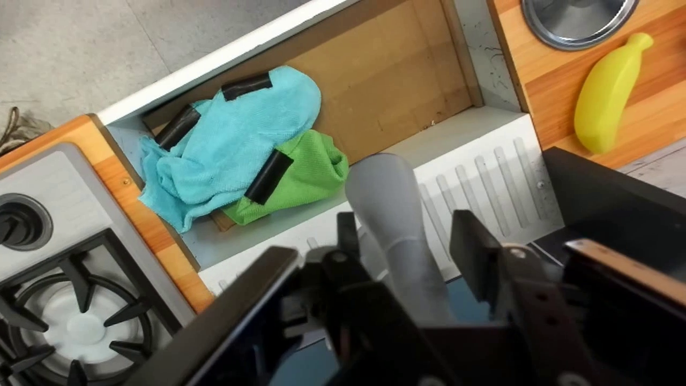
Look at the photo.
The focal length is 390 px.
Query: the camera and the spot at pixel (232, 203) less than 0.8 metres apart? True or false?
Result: true
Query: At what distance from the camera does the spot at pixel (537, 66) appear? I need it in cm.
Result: 31.9 centimetres
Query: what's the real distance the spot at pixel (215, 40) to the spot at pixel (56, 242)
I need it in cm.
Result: 62.3 centimetres
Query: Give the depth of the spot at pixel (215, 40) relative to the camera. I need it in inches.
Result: 32.7 inches
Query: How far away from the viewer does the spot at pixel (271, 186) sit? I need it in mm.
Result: 348 millimetres
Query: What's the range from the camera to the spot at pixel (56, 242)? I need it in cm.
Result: 32.5 centimetres
